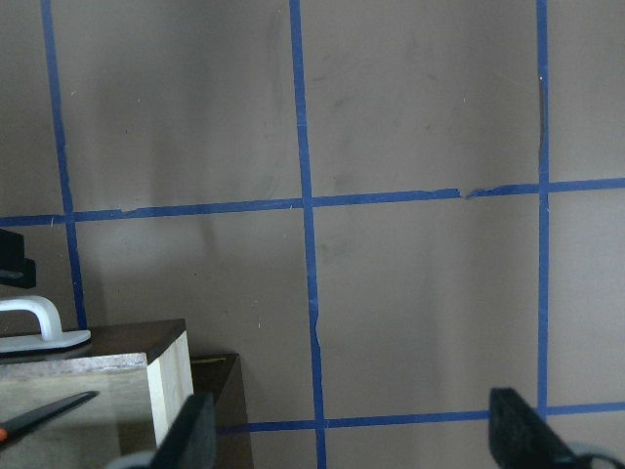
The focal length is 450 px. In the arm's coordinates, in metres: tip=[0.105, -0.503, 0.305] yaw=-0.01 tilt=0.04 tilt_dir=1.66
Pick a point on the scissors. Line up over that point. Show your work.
Scissors: at (14, 429)
Spot straight below the gripper: (330, 273)
Error right in the image ≈ -0.188 m
Error up in the image ≈ -0.055 m
Image right, in the arm's axes = (cos(yaw), sin(yaw)) = (cos(-0.01), sin(-0.01)) = (1.000, -0.010)
Image up, in the arm's axes = (-sin(yaw), cos(yaw)) = (0.010, 1.000)
Move = error right × image right + error up × image up = -0.188 × (1.000, -0.010) + (-0.055) × (0.010, 1.000) = (-0.189, -0.053) m
Goal = tip + move = (0.105, -0.503) + (-0.189, -0.053) = (-0.084, -0.556) m
Distance to move = √((-0.189)² + (-0.053)²) = 0.196 m
Already lined up (within 0.02 m)? 0.196 ≥ 0.02, so no
